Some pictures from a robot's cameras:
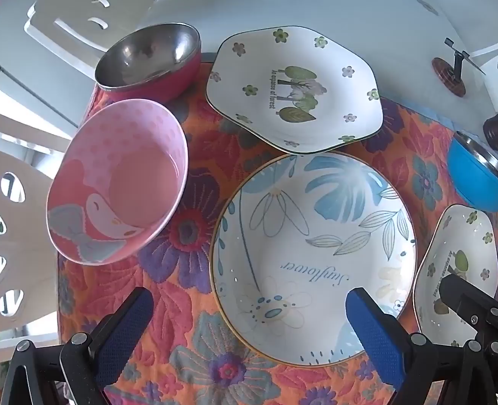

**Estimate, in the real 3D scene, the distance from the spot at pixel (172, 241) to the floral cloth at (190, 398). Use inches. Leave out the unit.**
6.7

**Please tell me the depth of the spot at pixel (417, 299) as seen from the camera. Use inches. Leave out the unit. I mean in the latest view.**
7.1

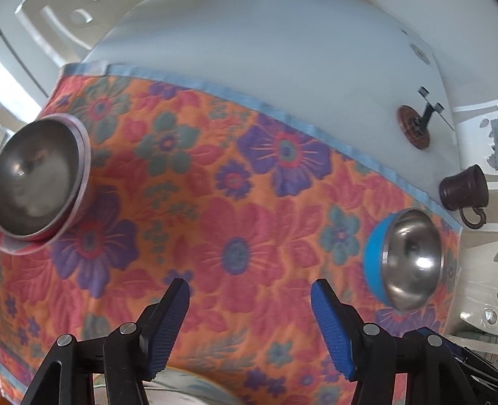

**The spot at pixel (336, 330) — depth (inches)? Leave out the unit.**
2.9

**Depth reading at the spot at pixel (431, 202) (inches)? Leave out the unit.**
12.1

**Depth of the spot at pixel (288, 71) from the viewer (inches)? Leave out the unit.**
12.2

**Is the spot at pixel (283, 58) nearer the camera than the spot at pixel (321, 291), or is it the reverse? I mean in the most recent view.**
spot at pixel (321, 291)

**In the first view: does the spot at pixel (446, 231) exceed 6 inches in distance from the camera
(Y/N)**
Y.

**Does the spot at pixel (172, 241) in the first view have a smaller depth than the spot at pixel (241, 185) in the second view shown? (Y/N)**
Y.

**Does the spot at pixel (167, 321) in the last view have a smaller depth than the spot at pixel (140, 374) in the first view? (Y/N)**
Y.

